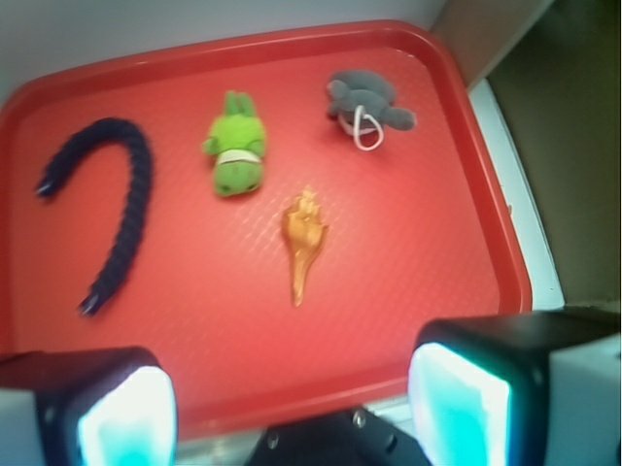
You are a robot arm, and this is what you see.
Measured from the camera, the surface at 204,332 is twenty-three centimetres away.
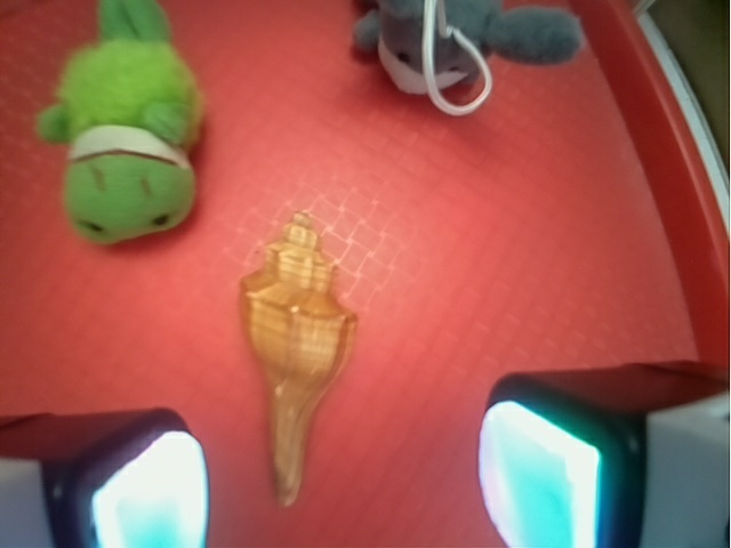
Measured from the camera, the surface at 612,300 is thirteen centimetres away.
